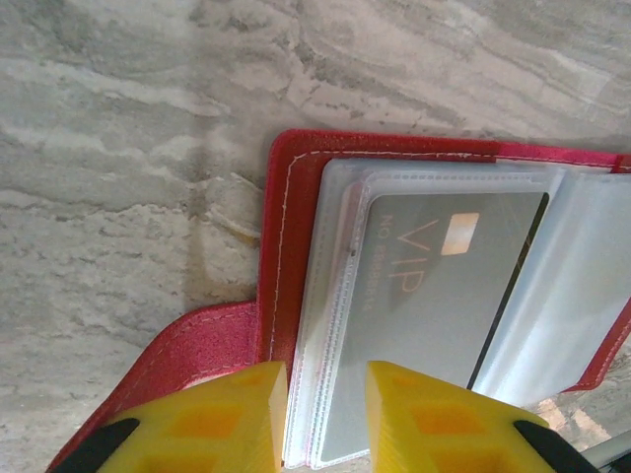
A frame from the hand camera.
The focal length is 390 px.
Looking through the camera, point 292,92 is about 7 centimeters away.
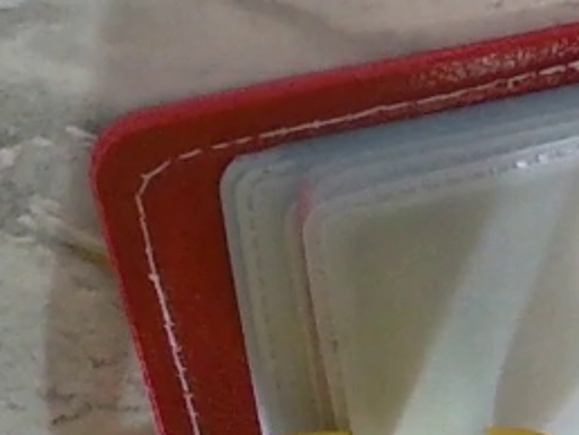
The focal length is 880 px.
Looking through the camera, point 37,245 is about 8 centimeters away.
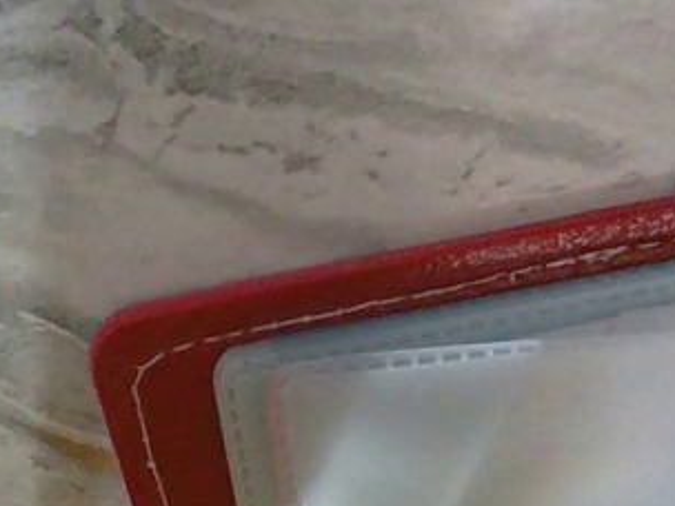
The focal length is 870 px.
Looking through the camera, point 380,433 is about 8 centimeters away.
